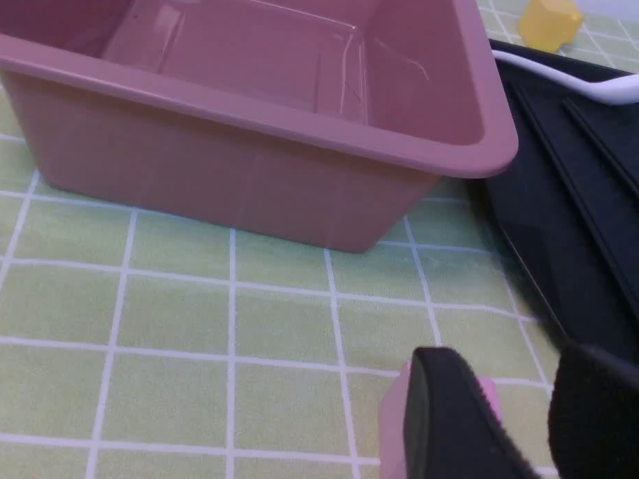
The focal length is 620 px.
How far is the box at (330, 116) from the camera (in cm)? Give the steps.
Physical size ≈ 20.2 cm
Edge pixels: (16, 116), (511, 116)
Size in the image = 511 - 16 = 495 px
Depth = focal length · physical size / size in the image = 620 · 20.2 / 495 = 25.3 cm
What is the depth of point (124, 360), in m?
0.241
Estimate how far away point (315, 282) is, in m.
0.291
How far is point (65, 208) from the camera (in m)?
0.288
